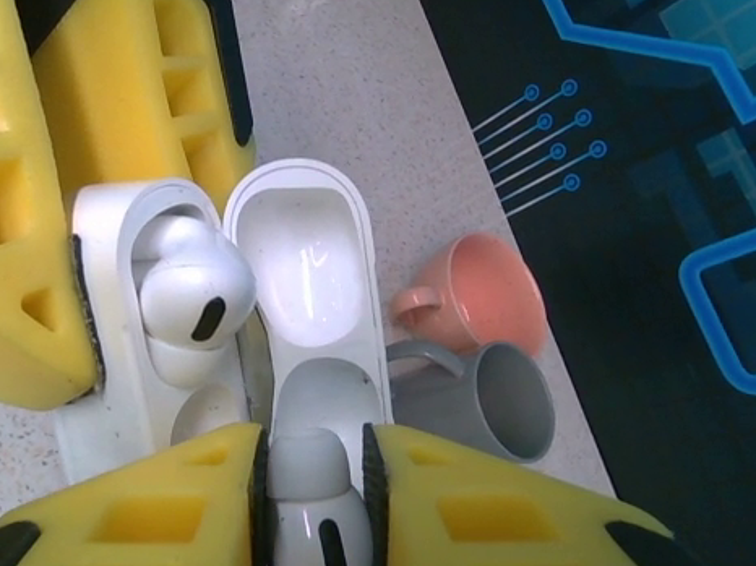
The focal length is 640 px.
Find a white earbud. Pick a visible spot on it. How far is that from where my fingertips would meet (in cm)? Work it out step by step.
Where the fingertips would meet: at (316, 454), depth ≈ 9.3 cm
White earbud: at (322, 540), depth ≈ 7.9 cm
Ahead = object depth − fingertip depth = 7.9 − 9.3 = -1.4 cm
Right of the fingertips ≈ 0.0 cm
Down from the fingertips ≈ 0.6 cm
Straight-line distance = √(ahead² + right² + down²) = √((-1.4)² + 0.0² + 0.6²) = 1.5 cm
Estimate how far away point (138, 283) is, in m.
0.08
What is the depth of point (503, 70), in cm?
73.1
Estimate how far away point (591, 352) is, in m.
0.66
